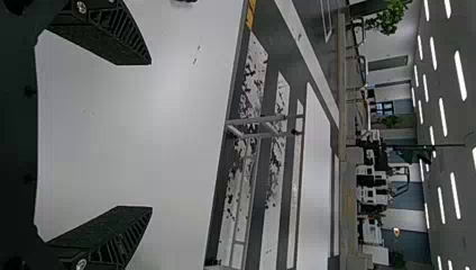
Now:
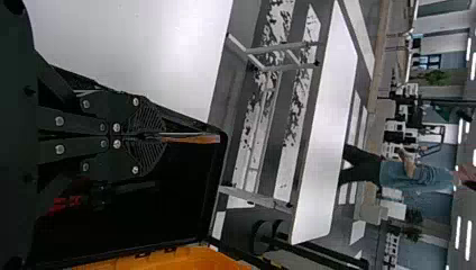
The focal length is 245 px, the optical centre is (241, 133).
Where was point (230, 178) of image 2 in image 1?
[215, 254]
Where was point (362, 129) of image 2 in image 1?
[336, 178]
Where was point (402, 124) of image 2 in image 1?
[371, 167]
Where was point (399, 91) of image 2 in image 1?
[363, 138]
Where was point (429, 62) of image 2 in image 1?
[384, 108]
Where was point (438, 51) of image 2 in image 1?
[389, 98]
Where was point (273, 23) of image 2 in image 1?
[248, 91]
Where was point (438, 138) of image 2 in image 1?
[404, 178]
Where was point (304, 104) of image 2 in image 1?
[282, 162]
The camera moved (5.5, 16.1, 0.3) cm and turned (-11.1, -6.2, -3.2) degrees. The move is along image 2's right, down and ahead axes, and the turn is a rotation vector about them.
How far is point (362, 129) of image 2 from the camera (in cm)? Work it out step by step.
In image 1: (336, 178)
Lens distortion: small
With the camera's turn undone = (336, 178) rotated by (11.1, 6.2, 3.2) degrees = (364, 137)
Shift in y = 137 - 129 = 8 px, too small to triangulate
Depth ≈ 565.7 cm
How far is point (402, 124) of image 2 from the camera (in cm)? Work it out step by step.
In image 1: (371, 167)
Lens distortion: small
With the camera's turn undone = (371, 167) rotated by (11.1, 6.2, 3.2) degrees = (405, 128)
Shift in y = 128 - 124 = 4 px, too small to triangulate
Depth ≈ 789.5 cm
